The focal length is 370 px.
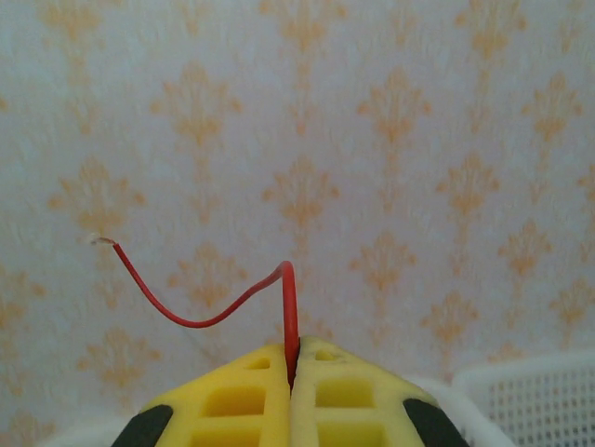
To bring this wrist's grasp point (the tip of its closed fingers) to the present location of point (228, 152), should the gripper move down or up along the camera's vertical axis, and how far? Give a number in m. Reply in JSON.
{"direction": "up", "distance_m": 0.085}

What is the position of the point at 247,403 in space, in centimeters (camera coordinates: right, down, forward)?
(-0.9, 3.6, 7.3)

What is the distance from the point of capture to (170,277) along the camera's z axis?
0.270m

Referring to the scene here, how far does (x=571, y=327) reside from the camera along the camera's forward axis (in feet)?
1.232

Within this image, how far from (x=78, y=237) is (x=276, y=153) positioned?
14.8cm

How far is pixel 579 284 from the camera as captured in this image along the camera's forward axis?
362 mm

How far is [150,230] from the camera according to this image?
258 mm

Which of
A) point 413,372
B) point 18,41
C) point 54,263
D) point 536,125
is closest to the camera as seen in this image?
point 18,41

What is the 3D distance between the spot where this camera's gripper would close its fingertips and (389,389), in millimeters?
32

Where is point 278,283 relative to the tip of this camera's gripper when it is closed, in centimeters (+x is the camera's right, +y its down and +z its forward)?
(-1.3, 1.2, 19.7)

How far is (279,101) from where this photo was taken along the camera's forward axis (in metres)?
0.253

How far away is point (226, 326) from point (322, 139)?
0.534 feet

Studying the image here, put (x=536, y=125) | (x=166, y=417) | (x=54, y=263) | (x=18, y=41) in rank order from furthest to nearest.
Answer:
1. (x=536, y=125)
2. (x=54, y=263)
3. (x=18, y=41)
4. (x=166, y=417)

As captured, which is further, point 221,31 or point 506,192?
point 506,192

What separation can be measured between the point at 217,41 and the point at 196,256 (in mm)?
148

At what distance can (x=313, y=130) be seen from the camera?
0.264 meters

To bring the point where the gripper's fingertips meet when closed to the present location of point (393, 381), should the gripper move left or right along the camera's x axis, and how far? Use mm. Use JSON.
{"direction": "right", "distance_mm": 18}

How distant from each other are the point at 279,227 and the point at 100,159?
0.428 ft

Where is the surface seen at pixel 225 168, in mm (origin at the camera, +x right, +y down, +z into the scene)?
(-48, -40, 258)

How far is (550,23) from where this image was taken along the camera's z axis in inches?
11.00

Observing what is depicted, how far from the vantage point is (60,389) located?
274mm

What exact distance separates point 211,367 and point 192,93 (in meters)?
0.211

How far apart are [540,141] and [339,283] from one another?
0.208 metres

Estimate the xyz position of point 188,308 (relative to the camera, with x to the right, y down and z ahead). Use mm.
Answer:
(-80, 65, 280)

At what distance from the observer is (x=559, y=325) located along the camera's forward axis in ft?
1.217

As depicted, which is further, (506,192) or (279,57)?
(506,192)

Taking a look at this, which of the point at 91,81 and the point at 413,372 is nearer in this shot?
the point at 91,81
